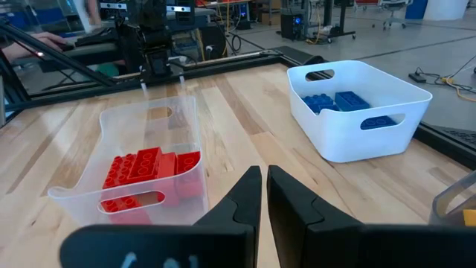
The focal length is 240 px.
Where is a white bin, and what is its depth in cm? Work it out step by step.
Position in the image: (344, 144)
Opposite edges: (294, 118), (430, 99)
Apparent size = √((430 − 294)² + (118 − 99)²) = 137 px
Real size ≈ 18.9 cm
Depth = focal length × real size ÷ apparent size = 240 × 18.9 ÷ 137 = 33.1 cm
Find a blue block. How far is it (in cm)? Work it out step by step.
Position in the image: (349, 101)
Opposite edges: (336, 102), (362, 99)
Apparent size = √((362 − 336)² + (102 − 99)²) = 26 px
Real size ≈ 4.4 cm
Depth = focal length × real size ÷ apparent size = 240 × 4.4 ÷ 26 = 40.6 cm
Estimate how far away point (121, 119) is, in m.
0.364
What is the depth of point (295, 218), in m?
0.064
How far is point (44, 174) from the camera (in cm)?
36.7
